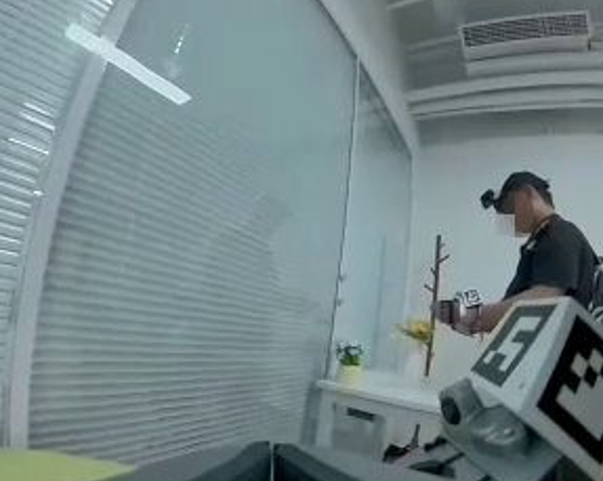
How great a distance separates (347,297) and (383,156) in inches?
37.64

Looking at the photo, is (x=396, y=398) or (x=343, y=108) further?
(x=343, y=108)

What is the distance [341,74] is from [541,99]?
1.702 metres

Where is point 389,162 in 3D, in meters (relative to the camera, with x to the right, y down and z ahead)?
(0.566, -0.505, 2.029)

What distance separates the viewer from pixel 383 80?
2000 mm

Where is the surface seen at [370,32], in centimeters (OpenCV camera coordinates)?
(44.9, -132.1, 187.0)

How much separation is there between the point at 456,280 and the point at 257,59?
2.066 meters

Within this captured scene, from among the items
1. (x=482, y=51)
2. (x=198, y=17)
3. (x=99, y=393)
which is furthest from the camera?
(x=482, y=51)

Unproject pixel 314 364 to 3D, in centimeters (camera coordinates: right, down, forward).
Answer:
(5.7, 49.6, 120.8)

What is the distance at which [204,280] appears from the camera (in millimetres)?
767

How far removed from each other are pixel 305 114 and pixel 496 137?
210.7 centimetres

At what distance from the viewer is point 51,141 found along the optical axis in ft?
1.553

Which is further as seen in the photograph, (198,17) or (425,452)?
(198,17)

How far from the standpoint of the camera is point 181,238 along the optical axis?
716 mm

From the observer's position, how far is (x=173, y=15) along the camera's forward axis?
70.4 centimetres

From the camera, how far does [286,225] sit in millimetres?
1070

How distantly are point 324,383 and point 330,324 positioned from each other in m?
0.251

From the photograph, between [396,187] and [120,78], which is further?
[396,187]

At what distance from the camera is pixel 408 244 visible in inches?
93.90

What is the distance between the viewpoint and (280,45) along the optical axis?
3.549 ft

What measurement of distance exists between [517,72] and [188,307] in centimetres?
267.7

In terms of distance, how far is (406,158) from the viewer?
2.406 metres

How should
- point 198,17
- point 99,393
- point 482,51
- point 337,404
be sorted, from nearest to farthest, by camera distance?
1. point 99,393
2. point 198,17
3. point 337,404
4. point 482,51
